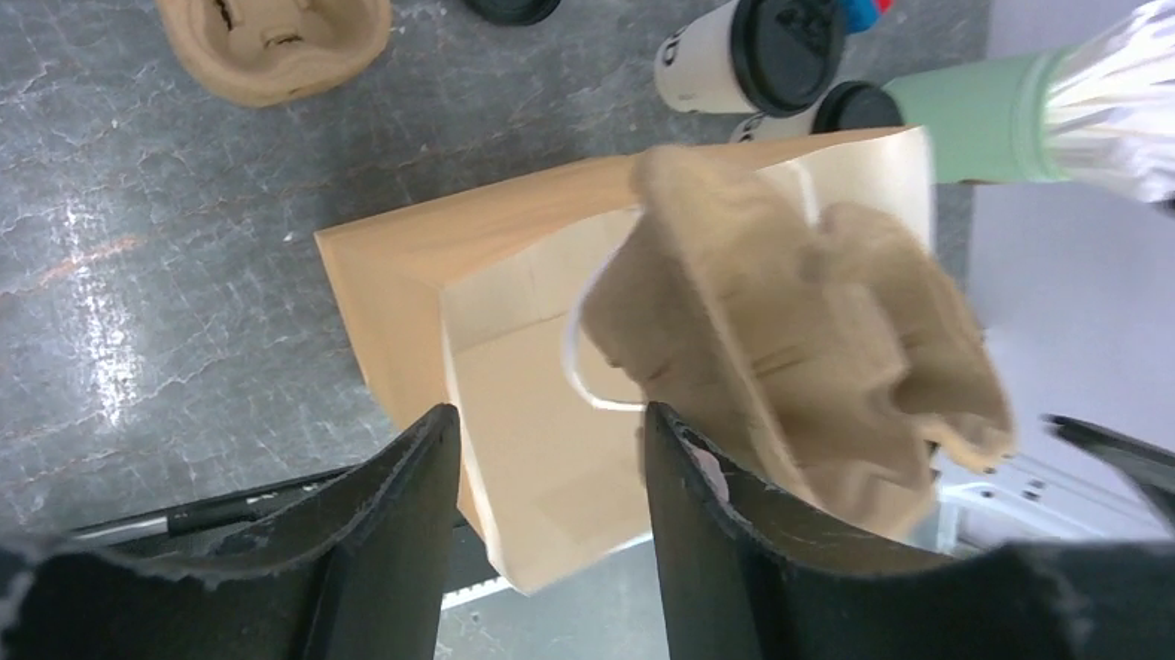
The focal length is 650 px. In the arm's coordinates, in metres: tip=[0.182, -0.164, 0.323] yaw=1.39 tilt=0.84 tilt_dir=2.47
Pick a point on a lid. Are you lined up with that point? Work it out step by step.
Lid: at (791, 14)
Spot straight below the gripper: (478, 375)
Error right in the image: about 0.273 m
Error up in the image: about 0.176 m
Image right, in the arm's axes = (cos(yaw), sin(yaw)) = (cos(1.39), sin(1.39)) = (0.180, 0.984)
Image up, in the arm's axes = (-sin(yaw), cos(yaw)) = (-0.984, 0.180)
Move = error right * image right + error up * image up = 0.273 * (0.180, 0.984) + 0.176 * (-0.984, 0.180) = (-0.124, 0.300) m
New position = tip + move = (0.182, -0.164) + (-0.124, 0.300) = (0.058, 0.136) m
Distance to move = sqrt((-0.124)^2 + 0.300^2) = 0.325 m
Lined up (within 0.02 m)? 0.325 >= 0.02, so no
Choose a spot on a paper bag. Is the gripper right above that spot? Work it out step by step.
Paper bag: at (462, 270)
Spot straight below the gripper: (478, 375)
Error right in the image: about -0.001 m
Error up in the image: about 0.030 m
Image right, in the arm's axes = (cos(yaw), sin(yaw)) = (cos(1.39), sin(1.39)) = (0.180, 0.984)
Image up, in the arm's axes = (-sin(yaw), cos(yaw)) = (-0.984, 0.180)
Move = error right * image right + error up * image up = -0.001 * (0.180, 0.984) + 0.030 * (-0.984, 0.180) = (-0.030, 0.004) m
New position = tip + move = (0.182, -0.164) + (-0.030, 0.004) = (0.152, -0.160) m
Distance to move = sqrt((-0.030)^2 + 0.004^2) = 0.030 m
Lined up (within 0.02 m)? 0.030 >= 0.02, so no
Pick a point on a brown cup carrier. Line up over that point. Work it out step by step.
Brown cup carrier: at (273, 36)
Spot straight below the gripper: (478, 375)
Error right in the image: about -0.029 m
Error up in the image: about 0.146 m
Image right, in the arm's axes = (cos(yaw), sin(yaw)) = (cos(1.39), sin(1.39)) = (0.180, 0.984)
Image up, in the arm's axes = (-sin(yaw), cos(yaw)) = (-0.984, 0.180)
Move = error right * image right + error up * image up = -0.029 * (0.180, 0.984) + 0.146 * (-0.984, 0.180) = (-0.149, -0.002) m
New position = tip + move = (0.182, -0.164) + (-0.149, -0.002) = (0.033, -0.166) m
Distance to move = sqrt((-0.149)^2 + (-0.002)^2) = 0.149 m
Lined up before the move (within 0.02 m)? 0.149 >= 0.02, so no
